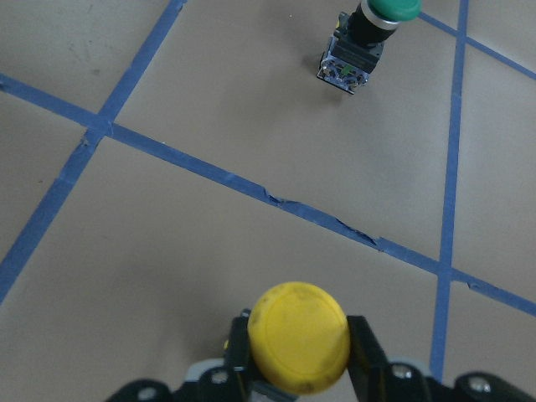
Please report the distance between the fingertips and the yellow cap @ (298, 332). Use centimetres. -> 1.8 centimetres
